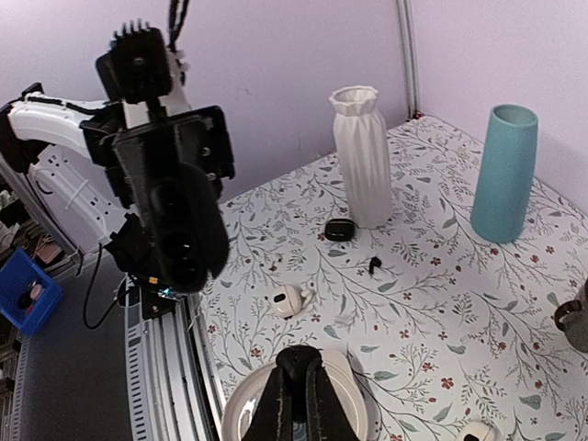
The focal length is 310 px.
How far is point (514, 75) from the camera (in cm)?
46.4
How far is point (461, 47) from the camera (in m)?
0.559
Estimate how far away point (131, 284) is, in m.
0.599
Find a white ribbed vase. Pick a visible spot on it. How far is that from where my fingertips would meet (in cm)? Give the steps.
Where the fingertips would meet: at (299, 378), depth ≈ 9.3 cm
White ribbed vase: at (360, 126), depth ≈ 41.8 cm
Ahead = object depth − fingertip depth = 41.8 − 9.3 = 32.5 cm
Right of the fingertips ≈ 9.0 cm
Down from the fingertips ≈ -18.1 cm
Total distance = √(ahead² + right² + down²) = √(32.5² + 9.0² + (-18.1)²) = 38.3 cm
